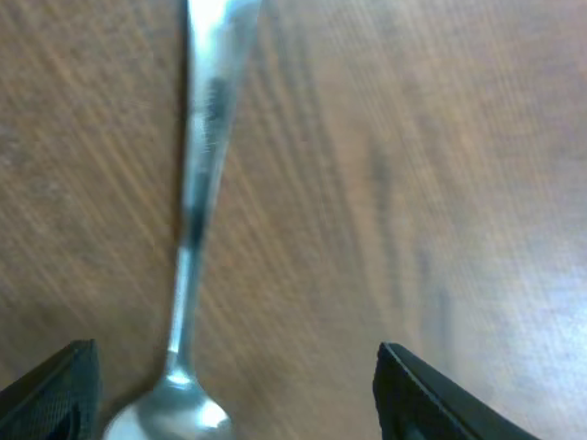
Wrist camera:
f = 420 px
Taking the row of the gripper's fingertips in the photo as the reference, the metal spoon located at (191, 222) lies above it.
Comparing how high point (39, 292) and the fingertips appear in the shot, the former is higher.
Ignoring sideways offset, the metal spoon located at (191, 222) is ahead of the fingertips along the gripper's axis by 0.04 m.
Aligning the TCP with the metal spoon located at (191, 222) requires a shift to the left.
